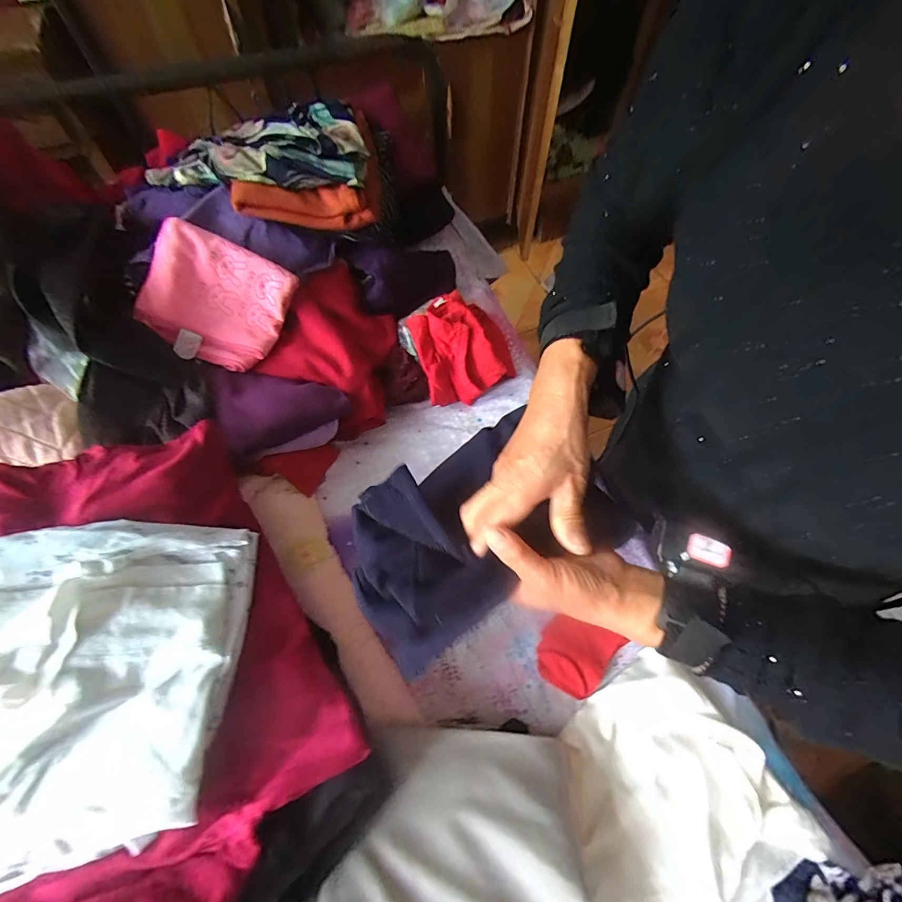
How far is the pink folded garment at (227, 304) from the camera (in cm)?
61.6
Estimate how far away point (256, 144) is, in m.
0.67
